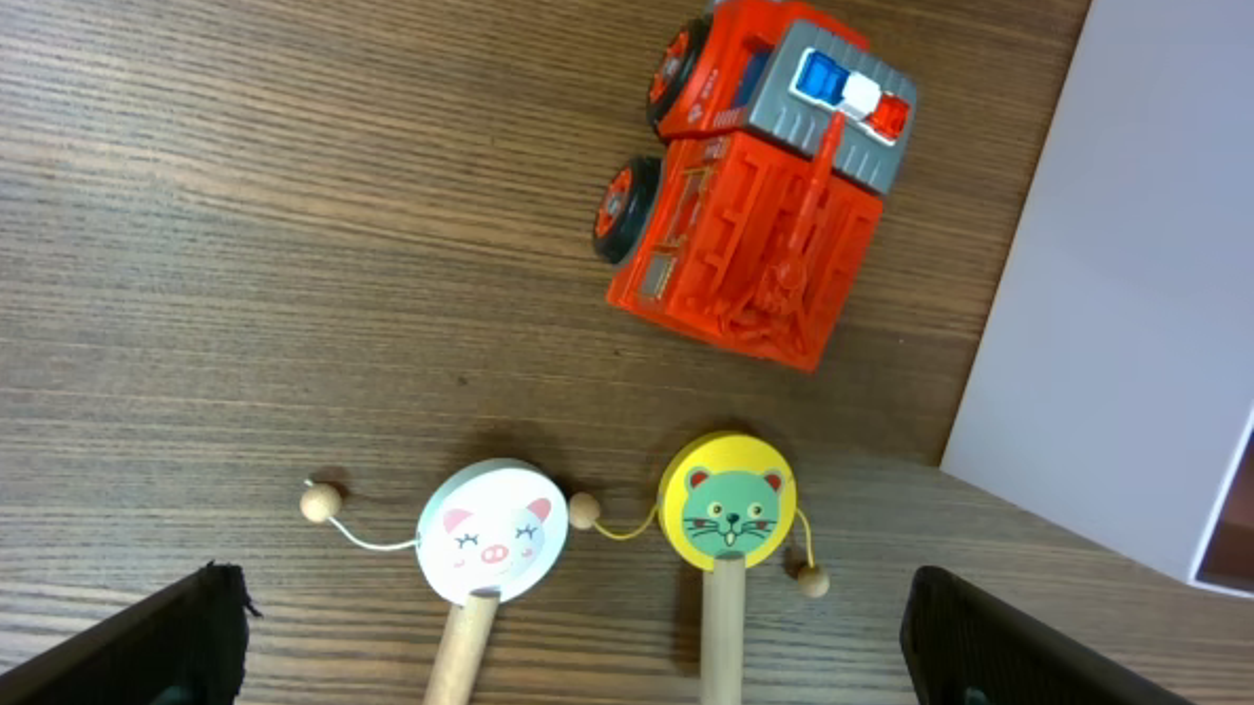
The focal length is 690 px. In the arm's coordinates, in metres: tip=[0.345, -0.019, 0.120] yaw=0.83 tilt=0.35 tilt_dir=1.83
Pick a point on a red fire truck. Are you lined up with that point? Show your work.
Red fire truck: at (735, 222)
Going straight down, the gripper lands at: (499, 395)
Gap right in the image ≈ 0.050 m
Gap up in the image ≈ 0.054 m
Image right, in the arm's axes = (cos(yaw), sin(yaw)) = (cos(0.83), sin(0.83)) = (0.675, 0.738)
Image up, in the arm's axes = (-sin(yaw), cos(yaw)) = (-0.738, 0.675)
Move = gap right * image right + gap up * image up = 0.050 * (0.675, 0.738) + 0.054 * (-0.738, 0.675) = (-0.006, 0.073) m
New position = tip + move = (0.345, -0.019) + (-0.006, 0.073) = (0.339, 0.054) m
Length of the move = sqrt((-0.006)^2 + 0.073^2) = 0.073 m
Lined up (within 0.02 m)? 0.073 >= 0.02, so no
